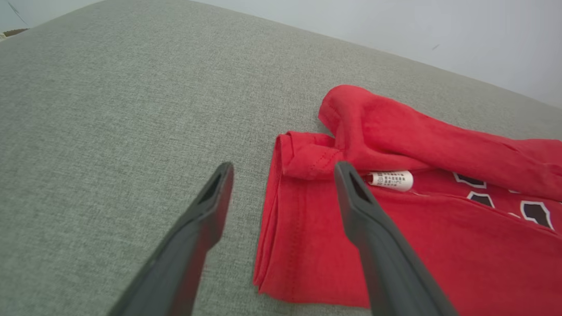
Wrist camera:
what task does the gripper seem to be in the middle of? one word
folding

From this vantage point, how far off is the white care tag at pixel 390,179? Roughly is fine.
The depth is 0.16 m.

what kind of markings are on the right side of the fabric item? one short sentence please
it has black patches with white outlines.

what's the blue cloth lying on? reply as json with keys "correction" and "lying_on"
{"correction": "the cloth is red, not blue", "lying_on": "a grey surface"}

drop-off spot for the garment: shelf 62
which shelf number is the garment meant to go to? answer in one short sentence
it should go to shelf 62.

